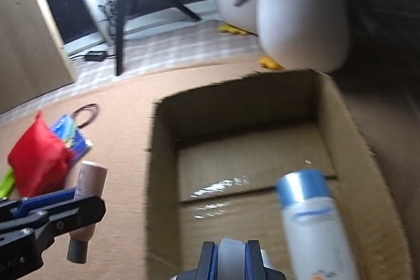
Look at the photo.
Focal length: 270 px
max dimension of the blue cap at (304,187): 4 centimetres.
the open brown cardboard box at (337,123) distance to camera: 22 centimetres.
